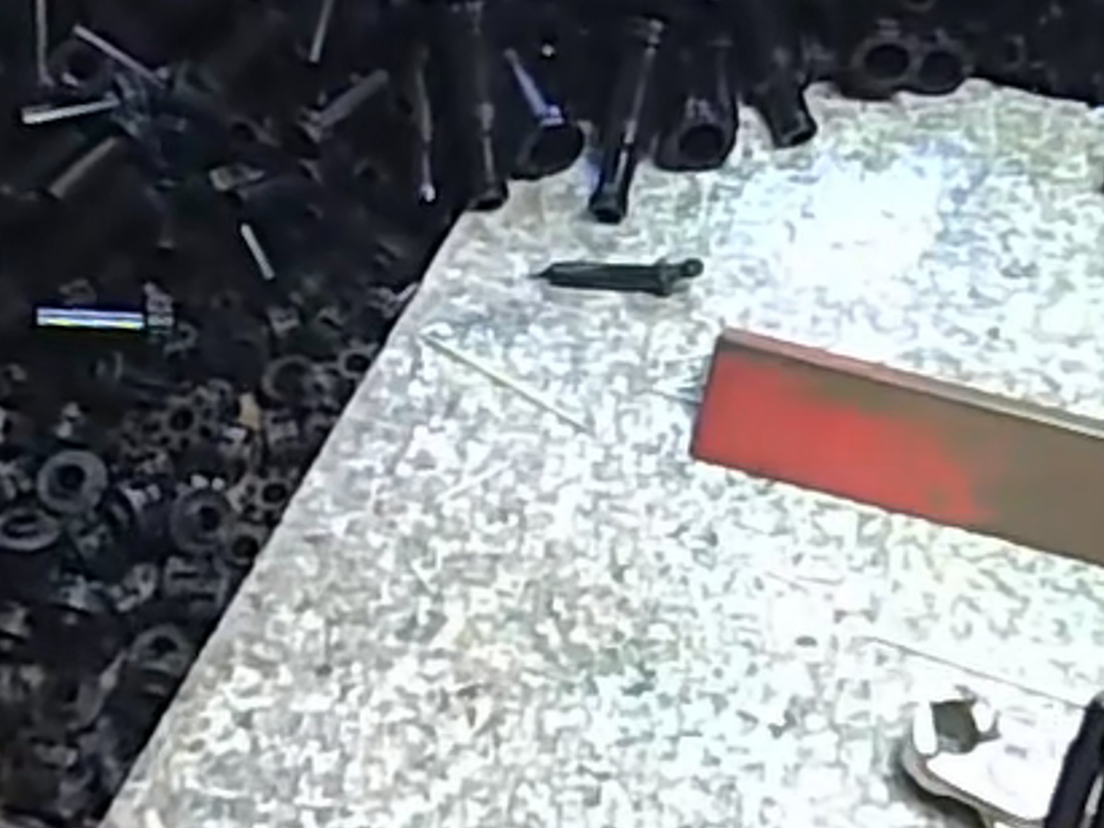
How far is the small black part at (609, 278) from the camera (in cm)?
48.2
